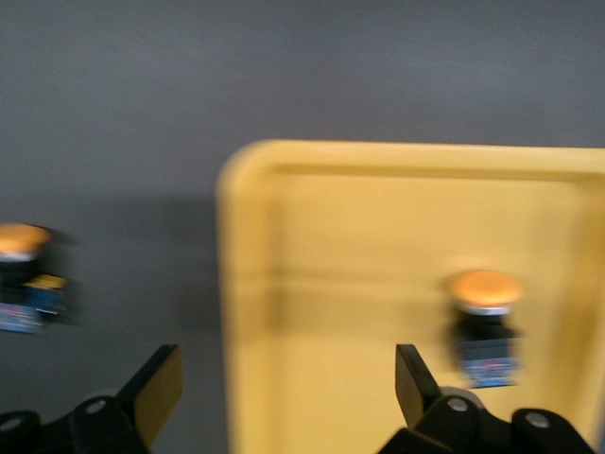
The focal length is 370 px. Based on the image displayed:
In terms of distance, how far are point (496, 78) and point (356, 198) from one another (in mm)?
118

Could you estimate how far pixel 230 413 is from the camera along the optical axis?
0.316 m

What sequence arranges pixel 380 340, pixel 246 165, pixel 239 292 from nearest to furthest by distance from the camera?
pixel 246 165
pixel 239 292
pixel 380 340

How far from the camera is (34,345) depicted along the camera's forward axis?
1.029 ft

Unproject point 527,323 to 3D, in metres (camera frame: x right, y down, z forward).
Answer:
(0.167, 0.072, 0.273)

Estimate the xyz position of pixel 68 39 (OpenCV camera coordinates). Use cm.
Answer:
(-16.1, -12.9, 24.6)

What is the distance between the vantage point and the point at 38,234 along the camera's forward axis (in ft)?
0.918

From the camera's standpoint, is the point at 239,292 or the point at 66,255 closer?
the point at 239,292

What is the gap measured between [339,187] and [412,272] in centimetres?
8.3

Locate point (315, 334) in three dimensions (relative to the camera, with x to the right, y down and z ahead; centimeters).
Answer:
(0.8, 8.3, 28.7)

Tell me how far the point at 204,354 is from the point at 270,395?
0.065m

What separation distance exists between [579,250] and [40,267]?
401mm

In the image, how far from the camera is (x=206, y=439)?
0.326 meters

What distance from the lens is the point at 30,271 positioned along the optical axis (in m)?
0.279

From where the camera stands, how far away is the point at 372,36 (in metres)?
0.233

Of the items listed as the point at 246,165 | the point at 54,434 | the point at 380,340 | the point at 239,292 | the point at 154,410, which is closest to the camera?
the point at 54,434

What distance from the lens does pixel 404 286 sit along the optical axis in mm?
272

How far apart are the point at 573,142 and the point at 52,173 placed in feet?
1.212

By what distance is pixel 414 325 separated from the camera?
0.280 m

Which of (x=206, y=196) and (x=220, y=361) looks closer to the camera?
(x=206, y=196)

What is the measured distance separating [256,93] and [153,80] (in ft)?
0.236

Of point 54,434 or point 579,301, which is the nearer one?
point 54,434

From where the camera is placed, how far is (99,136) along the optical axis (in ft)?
0.860
